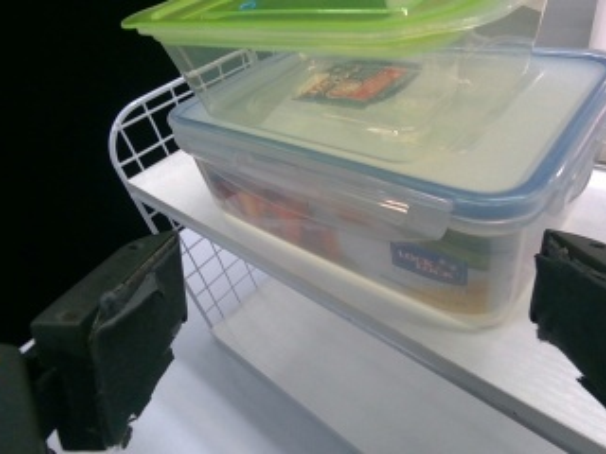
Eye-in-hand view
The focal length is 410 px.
range to the surface at [336, 400]	346 mm.
viewer distance to the blue-rimmed lid at [415, 190]	128 mm.
